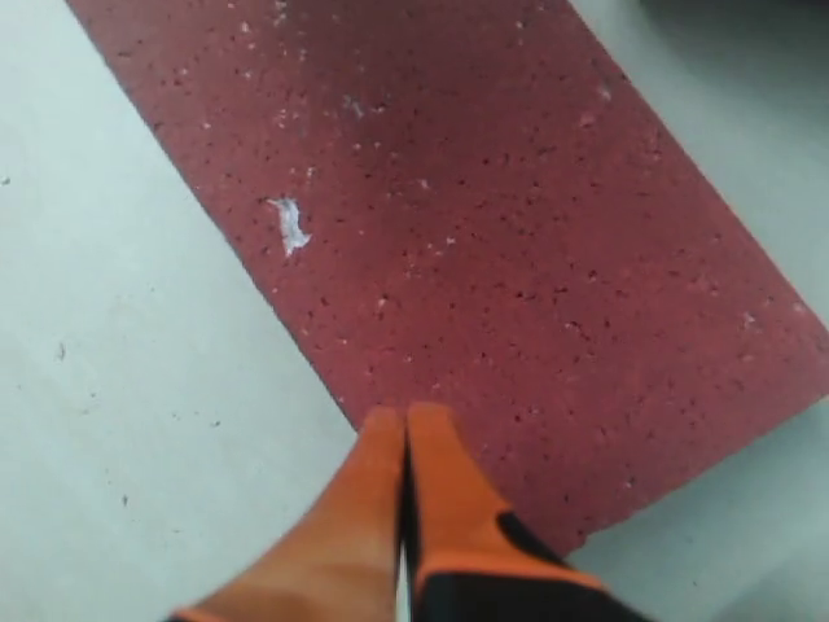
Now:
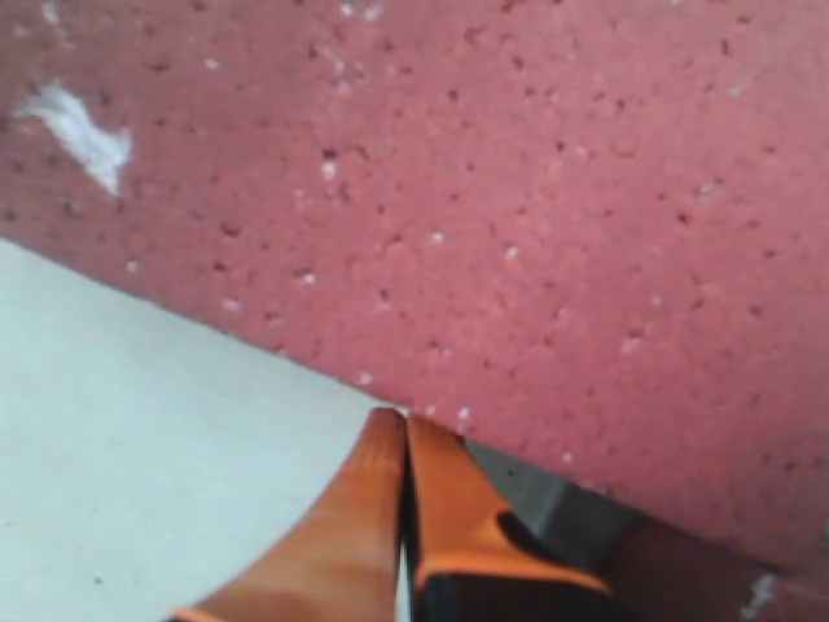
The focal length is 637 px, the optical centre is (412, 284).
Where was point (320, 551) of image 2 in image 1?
on the gripper
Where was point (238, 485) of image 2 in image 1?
hidden
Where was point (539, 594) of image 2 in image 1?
on the gripper
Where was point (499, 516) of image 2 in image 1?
on the gripper
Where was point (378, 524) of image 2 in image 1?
on the gripper
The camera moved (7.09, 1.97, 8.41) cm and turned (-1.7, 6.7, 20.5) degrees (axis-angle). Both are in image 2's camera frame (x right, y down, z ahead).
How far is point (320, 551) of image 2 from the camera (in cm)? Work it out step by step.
In image 1: it moves with the camera, so can't triangulate
Depth by eye ≈ 7.1 cm
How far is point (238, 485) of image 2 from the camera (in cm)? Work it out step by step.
In image 1: hidden, so can't triangulate
Depth by eye ≈ 15.1 cm
